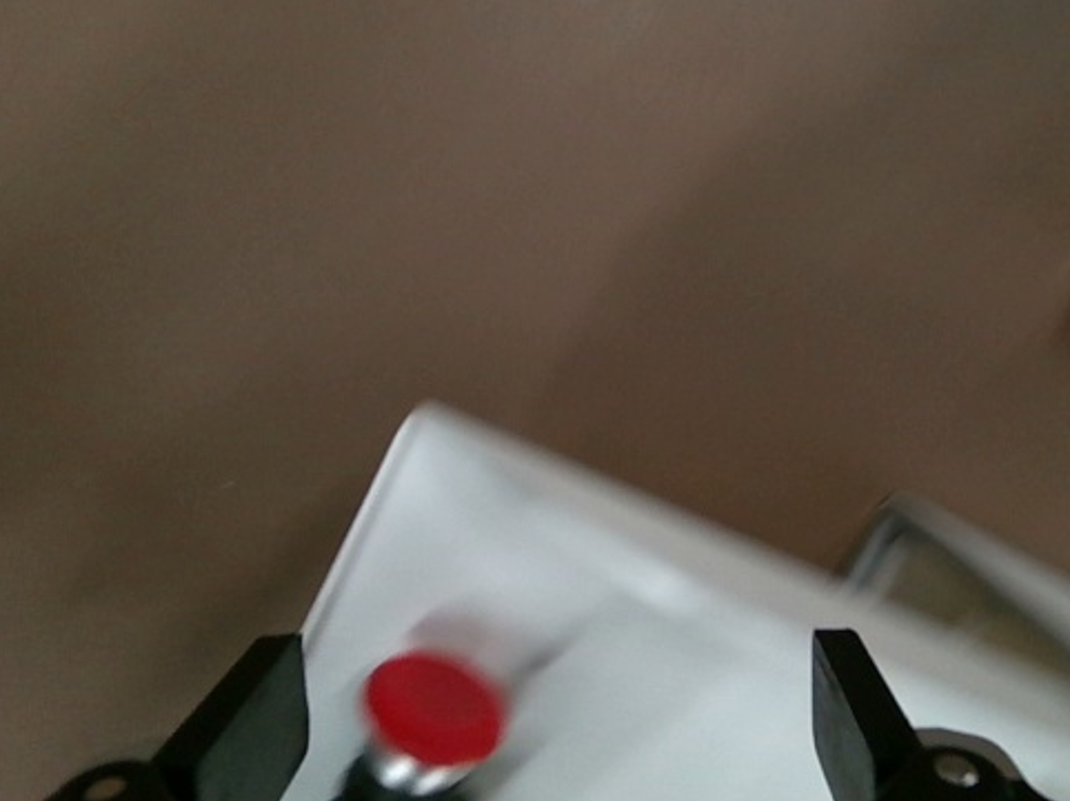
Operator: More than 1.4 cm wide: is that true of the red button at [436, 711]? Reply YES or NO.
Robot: YES
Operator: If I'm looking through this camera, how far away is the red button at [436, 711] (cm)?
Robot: 22.7 cm
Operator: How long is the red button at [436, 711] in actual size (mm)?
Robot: 38 mm
